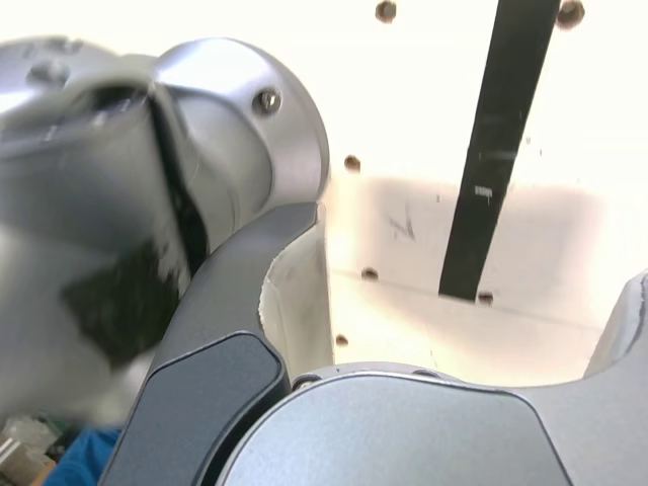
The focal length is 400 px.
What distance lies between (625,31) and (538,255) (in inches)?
3.82

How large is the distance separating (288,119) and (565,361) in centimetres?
20.2

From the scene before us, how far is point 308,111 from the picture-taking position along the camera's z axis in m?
0.180

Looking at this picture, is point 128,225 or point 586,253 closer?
point 128,225

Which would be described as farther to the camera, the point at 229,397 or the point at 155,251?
the point at 155,251

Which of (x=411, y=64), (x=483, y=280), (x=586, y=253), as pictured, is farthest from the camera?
(x=483, y=280)

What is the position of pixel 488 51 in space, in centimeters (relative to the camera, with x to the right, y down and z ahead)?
(6.4, -7.4, 15.0)

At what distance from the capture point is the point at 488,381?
25.3 centimetres

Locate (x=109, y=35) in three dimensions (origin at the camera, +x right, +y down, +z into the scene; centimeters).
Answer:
(-10.7, -10.5, 19.9)

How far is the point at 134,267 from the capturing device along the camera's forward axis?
0.119m

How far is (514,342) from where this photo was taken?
227 mm

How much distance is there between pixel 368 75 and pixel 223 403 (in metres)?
0.148

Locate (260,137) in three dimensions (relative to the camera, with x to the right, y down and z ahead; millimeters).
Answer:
(-27, -48, 177)

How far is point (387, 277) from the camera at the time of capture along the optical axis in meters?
0.231

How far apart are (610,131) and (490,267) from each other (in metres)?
0.080

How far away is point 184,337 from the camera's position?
76mm

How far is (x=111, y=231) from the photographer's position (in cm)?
10.9

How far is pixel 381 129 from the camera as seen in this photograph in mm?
181

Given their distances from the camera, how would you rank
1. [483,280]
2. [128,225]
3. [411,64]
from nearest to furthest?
[128,225]
[411,64]
[483,280]

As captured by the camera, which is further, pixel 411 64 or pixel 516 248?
pixel 516 248

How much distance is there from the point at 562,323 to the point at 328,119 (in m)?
0.162

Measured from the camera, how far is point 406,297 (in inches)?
9.22

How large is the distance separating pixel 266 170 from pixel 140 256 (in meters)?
0.081
